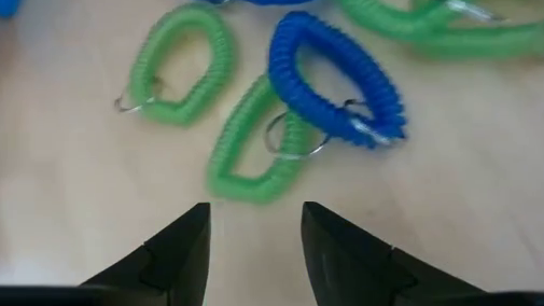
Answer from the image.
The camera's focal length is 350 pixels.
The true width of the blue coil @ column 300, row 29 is 31 millimeters.
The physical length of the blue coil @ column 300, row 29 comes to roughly 58 millimeters.
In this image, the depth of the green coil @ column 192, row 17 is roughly 155 millimeters.
